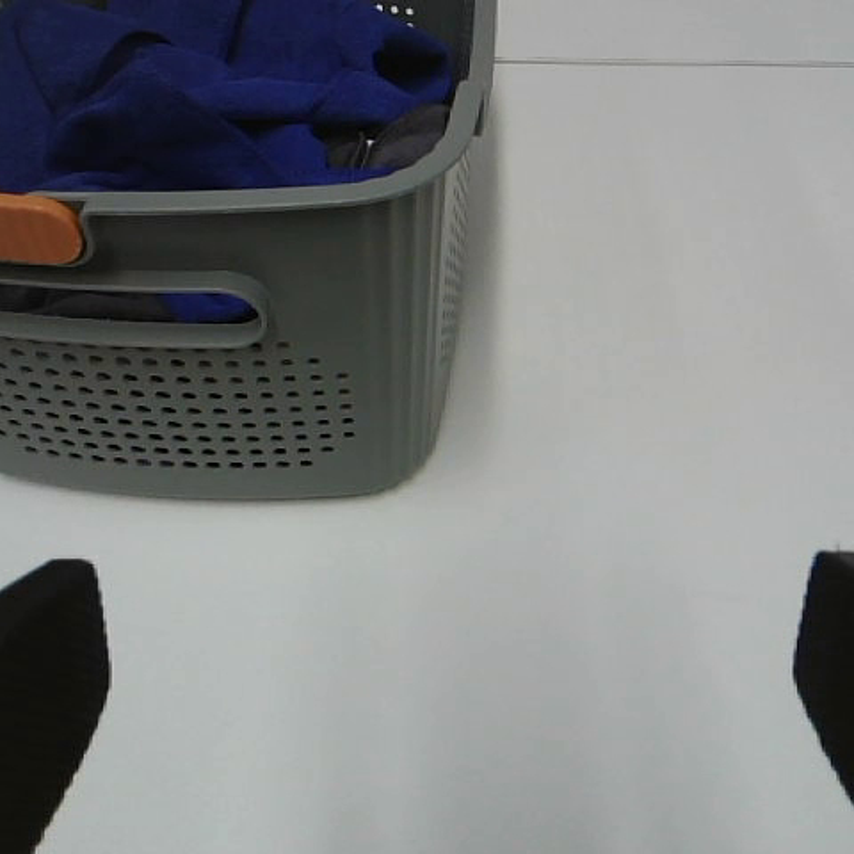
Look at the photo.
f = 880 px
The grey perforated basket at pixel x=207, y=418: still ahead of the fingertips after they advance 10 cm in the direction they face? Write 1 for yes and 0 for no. 1
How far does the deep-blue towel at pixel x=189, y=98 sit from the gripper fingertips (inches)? 13.7 in
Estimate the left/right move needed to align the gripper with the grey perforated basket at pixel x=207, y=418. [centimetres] 9.8 cm left
